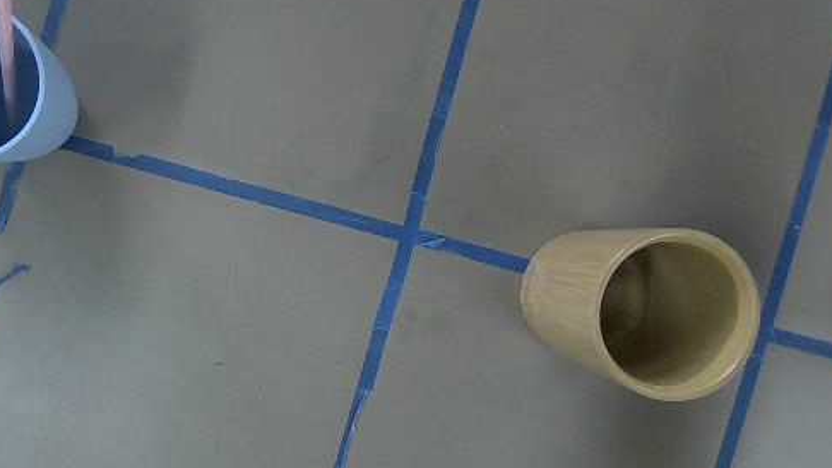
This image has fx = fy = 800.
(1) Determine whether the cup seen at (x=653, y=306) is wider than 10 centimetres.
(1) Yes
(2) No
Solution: (2)
